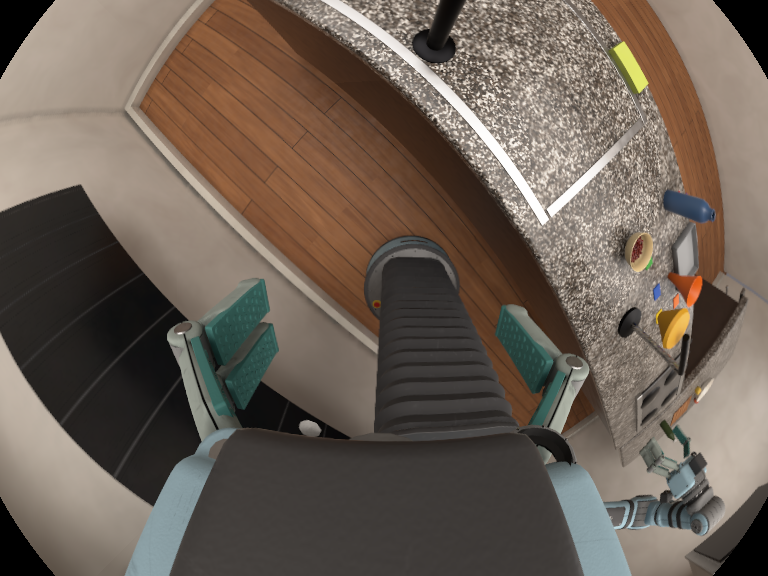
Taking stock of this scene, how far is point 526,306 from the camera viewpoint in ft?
5.42

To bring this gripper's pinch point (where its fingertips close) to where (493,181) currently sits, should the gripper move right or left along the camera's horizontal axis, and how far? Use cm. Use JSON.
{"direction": "right", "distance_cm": 21.6}

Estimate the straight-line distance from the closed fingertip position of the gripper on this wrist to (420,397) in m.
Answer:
0.43

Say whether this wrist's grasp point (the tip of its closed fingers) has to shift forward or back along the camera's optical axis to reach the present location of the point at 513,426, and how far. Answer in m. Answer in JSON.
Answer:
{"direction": "forward", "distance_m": 0.282}

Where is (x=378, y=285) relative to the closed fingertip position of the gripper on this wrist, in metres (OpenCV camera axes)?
(-0.028, -0.029, 1.203)

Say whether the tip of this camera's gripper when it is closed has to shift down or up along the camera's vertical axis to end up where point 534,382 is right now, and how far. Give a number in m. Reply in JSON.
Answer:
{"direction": "down", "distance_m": 0.023}

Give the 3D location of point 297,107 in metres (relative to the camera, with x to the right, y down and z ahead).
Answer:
(-0.472, -0.985, 1.150)

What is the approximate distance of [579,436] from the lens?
89.62 inches

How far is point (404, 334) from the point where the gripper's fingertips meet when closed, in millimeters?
586

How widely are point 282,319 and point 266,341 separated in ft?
4.11

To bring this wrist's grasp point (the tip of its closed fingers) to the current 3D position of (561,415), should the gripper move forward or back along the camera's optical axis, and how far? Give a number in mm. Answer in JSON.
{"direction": "back", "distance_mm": 68}

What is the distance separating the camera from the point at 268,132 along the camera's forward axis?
1.21 m

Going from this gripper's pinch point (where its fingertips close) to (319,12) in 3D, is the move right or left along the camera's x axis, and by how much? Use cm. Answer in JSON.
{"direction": "left", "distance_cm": 12.9}

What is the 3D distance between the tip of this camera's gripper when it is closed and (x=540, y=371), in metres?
0.08

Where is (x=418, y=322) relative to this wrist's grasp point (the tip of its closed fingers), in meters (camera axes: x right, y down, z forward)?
(0.100, 0.084, 0.623)

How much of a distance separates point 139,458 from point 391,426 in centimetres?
53.5

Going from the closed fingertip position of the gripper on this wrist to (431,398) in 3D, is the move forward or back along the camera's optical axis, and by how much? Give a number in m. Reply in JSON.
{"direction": "forward", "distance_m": 0.360}

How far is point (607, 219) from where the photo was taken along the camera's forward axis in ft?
1.55

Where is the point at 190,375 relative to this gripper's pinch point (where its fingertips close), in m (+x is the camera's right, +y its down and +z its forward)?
(-0.057, 0.010, -0.072)

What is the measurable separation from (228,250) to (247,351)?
1412mm
